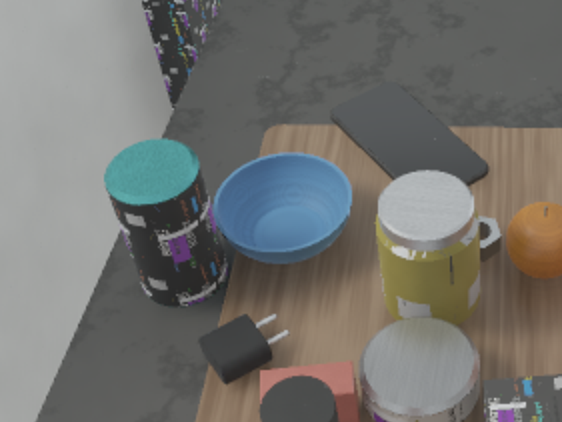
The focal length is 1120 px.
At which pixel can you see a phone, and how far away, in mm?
[405,135], 978 mm

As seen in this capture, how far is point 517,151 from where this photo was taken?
3.141ft

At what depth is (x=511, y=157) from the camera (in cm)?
95.3

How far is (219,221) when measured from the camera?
2.927 feet

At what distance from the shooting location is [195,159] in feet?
2.71

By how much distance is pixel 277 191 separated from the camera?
94.5 centimetres

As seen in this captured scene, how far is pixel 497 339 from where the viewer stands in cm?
82.4

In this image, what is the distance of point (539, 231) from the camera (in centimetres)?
82.1

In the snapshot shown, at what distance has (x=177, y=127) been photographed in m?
1.04
